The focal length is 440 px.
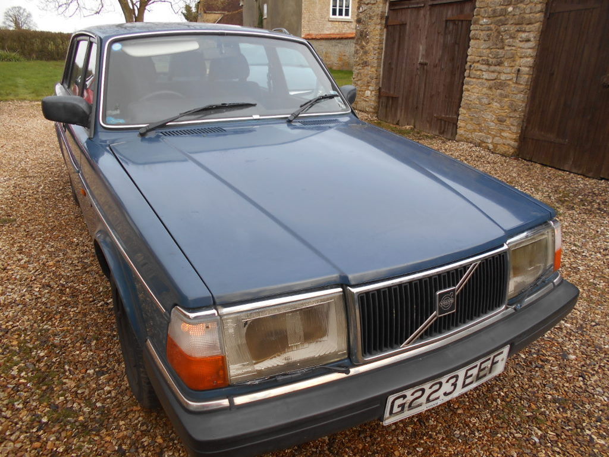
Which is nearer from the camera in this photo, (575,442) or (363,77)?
(575,442)

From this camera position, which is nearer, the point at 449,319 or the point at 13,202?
the point at 449,319

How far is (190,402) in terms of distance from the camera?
1.37 metres

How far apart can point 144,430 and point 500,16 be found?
23.7 feet

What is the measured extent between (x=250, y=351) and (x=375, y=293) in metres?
0.46

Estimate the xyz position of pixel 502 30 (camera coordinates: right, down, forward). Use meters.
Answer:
(2.99, -2.98, 6.57)

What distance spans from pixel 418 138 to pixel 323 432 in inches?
289

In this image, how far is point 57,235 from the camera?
4.05 m

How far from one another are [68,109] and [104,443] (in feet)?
5.83

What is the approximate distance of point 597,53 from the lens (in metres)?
5.51

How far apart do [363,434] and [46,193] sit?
15.8 feet

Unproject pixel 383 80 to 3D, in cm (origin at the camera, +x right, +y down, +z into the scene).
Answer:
(172, -325, 952)

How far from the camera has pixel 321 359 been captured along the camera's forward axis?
1475 mm

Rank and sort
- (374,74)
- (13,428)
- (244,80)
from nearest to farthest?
(13,428) < (244,80) < (374,74)

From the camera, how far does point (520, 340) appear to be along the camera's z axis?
1835 mm

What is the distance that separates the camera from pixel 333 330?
147 cm

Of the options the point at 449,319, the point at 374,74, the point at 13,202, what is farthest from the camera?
the point at 374,74

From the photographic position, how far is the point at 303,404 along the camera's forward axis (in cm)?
139

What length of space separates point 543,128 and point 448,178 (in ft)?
16.7

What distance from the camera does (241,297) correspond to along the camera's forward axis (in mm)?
1333

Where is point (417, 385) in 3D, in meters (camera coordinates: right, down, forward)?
(0.41, 0.56, 1.56)

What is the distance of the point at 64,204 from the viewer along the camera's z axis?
15.8 feet

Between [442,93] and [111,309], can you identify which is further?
[442,93]
